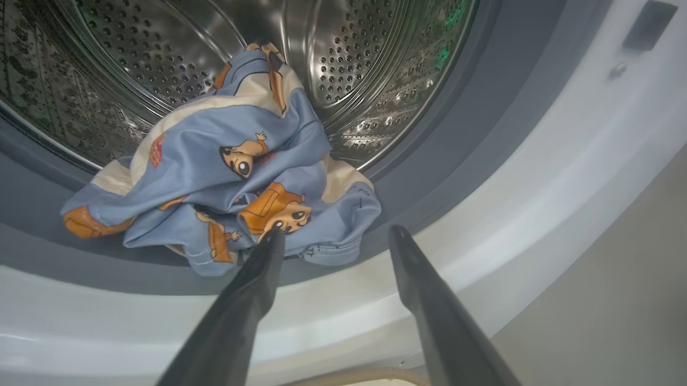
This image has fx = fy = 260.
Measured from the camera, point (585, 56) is 0.119m away.
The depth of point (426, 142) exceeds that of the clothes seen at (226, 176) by 0.028m.
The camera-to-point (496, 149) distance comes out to 0.141m.
